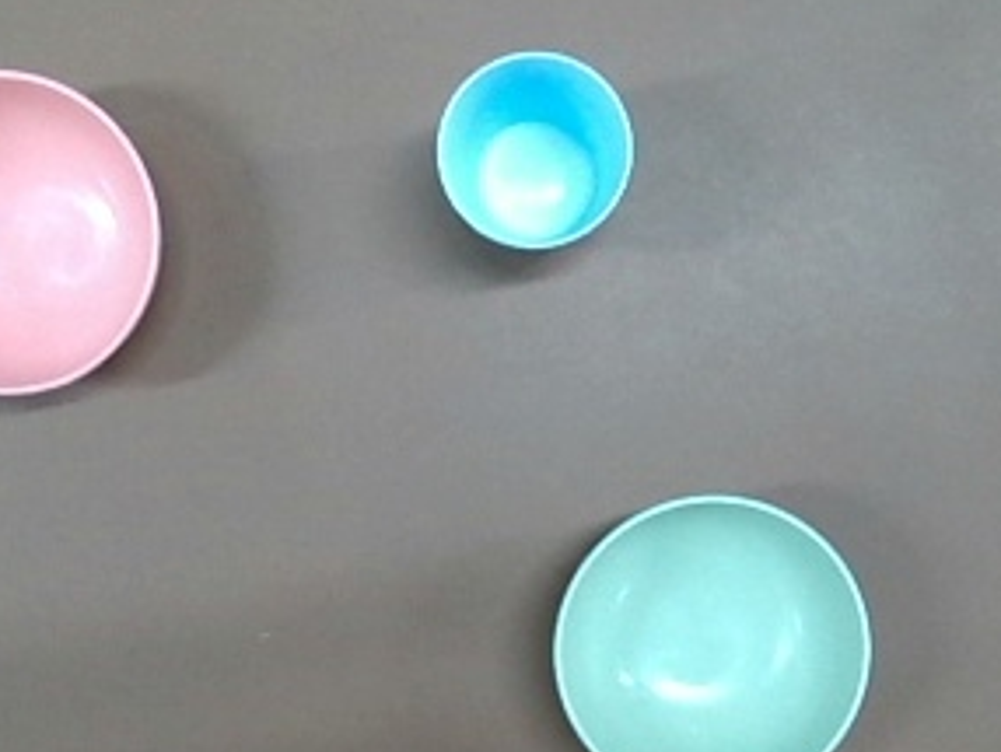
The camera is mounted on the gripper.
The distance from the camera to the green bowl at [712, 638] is 24.9 in.
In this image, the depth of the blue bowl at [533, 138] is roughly 24.1 in.
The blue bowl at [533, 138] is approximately 3.3 in in width.
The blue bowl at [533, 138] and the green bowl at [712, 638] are 9.6 in apart.
